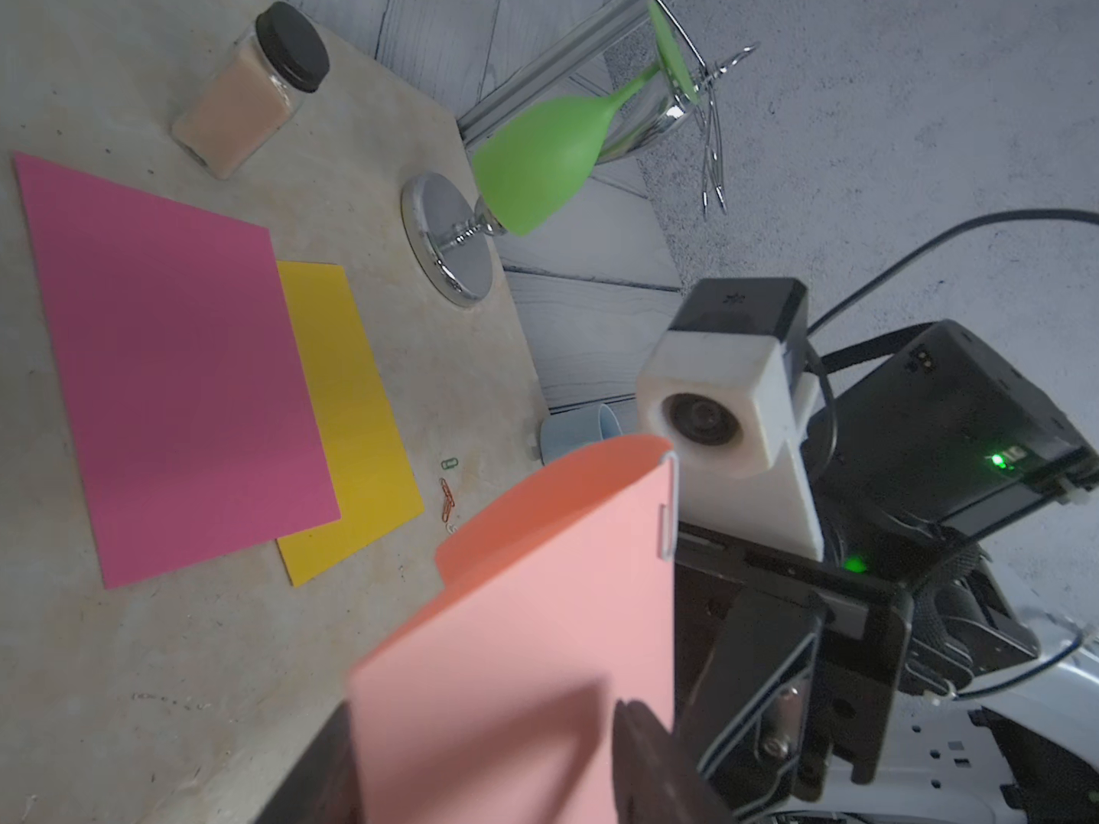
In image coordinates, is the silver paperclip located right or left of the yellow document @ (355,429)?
Right.
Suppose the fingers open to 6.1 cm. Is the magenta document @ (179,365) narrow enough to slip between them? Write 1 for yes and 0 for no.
0
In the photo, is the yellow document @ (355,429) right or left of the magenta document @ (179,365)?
Right.
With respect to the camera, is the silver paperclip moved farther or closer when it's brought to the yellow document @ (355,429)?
Farther.
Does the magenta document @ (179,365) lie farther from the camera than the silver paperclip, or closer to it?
Farther.
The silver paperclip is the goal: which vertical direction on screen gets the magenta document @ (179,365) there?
Down.
